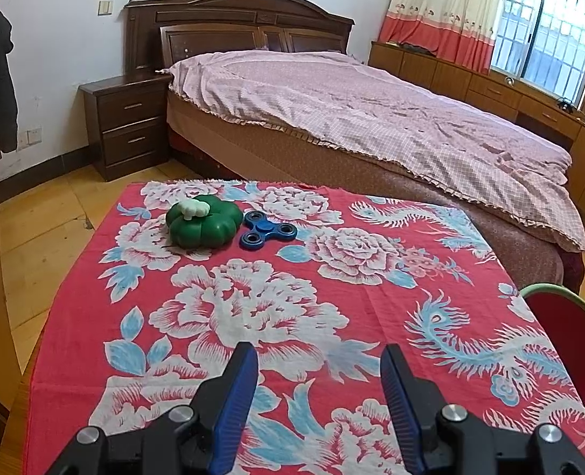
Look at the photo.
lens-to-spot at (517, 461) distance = 5.3 cm
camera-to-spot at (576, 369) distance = 38.6 cm
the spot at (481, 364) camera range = 27.2 cm
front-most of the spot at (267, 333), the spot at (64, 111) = the spot at (267, 333)
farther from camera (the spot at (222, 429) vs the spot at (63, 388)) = the spot at (63, 388)
